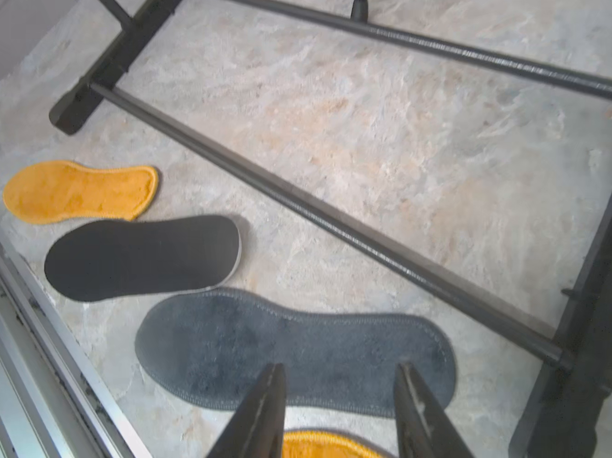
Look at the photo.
the orange-edged insole at [56, 190] forward offset from the jaw tips along the gripper's pointing direction = 27.6 centimetres.
the orange-edged insole at [56, 190] left or right of hand = Left.
